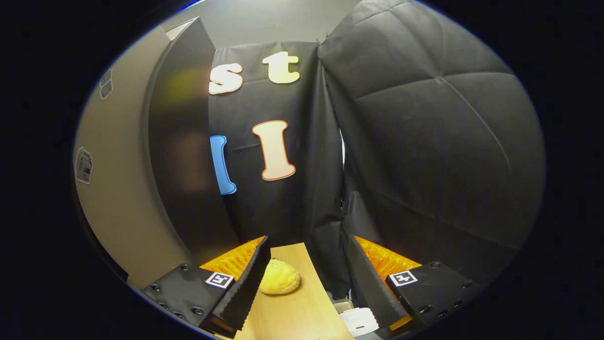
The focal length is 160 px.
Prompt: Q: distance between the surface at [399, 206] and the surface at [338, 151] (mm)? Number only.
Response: 393

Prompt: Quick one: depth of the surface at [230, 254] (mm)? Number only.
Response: 100

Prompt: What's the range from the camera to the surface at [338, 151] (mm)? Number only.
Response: 711

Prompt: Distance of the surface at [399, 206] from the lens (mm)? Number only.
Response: 418

